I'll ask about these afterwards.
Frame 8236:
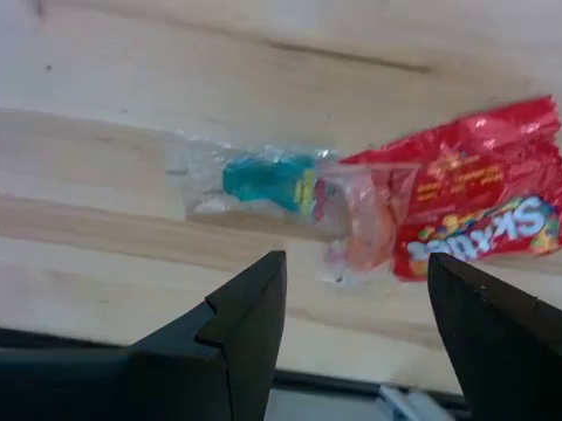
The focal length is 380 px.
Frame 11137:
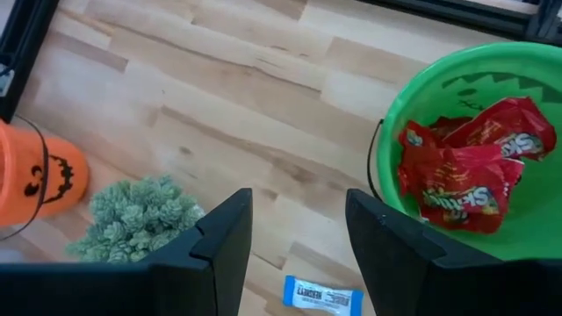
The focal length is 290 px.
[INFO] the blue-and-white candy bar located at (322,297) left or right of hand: Right.
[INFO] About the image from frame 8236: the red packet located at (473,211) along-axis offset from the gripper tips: 43 millimetres.
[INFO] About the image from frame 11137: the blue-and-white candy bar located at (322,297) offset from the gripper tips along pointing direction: 158 millimetres.
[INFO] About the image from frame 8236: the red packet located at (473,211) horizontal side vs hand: Right.
